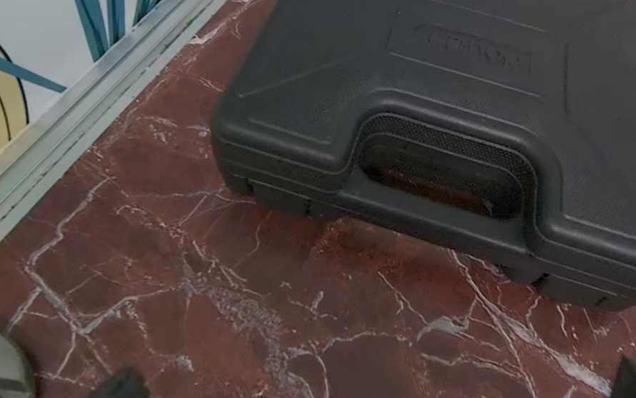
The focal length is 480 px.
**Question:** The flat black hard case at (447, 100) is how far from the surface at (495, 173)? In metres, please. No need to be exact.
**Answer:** 0.04 meters

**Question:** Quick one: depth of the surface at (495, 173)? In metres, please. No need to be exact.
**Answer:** 0.24 meters

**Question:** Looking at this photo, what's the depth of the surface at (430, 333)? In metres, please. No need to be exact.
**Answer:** 0.25 meters

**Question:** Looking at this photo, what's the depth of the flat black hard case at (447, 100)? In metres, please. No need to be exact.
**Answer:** 0.23 meters

